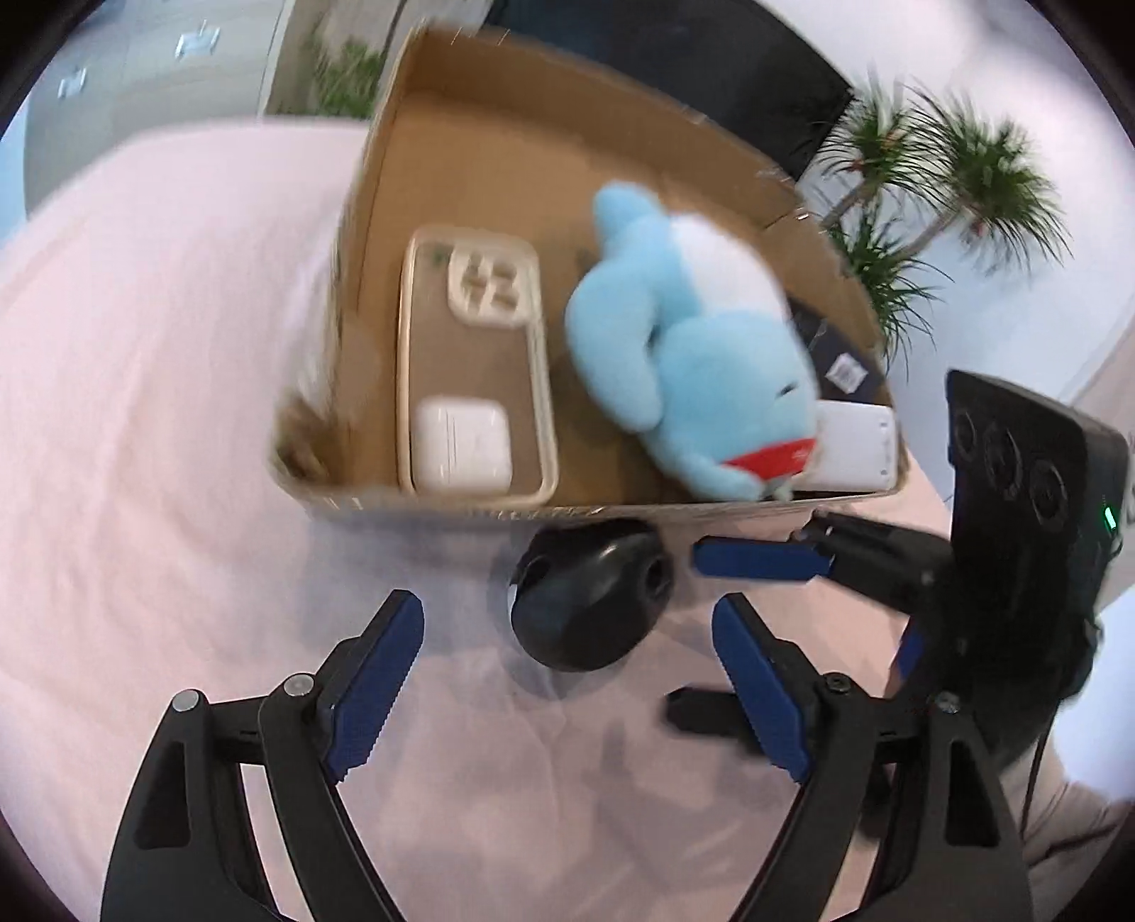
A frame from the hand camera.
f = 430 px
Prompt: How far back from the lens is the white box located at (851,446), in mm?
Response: 254 mm.

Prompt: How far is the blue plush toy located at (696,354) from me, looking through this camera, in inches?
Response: 7.3 in.

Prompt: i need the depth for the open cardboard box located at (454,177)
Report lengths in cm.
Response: 22.6 cm.

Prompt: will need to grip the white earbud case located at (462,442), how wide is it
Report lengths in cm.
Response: 4.1 cm.

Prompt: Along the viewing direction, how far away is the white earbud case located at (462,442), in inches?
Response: 6.7 in.

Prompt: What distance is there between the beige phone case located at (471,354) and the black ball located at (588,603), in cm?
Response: 13.1 cm.

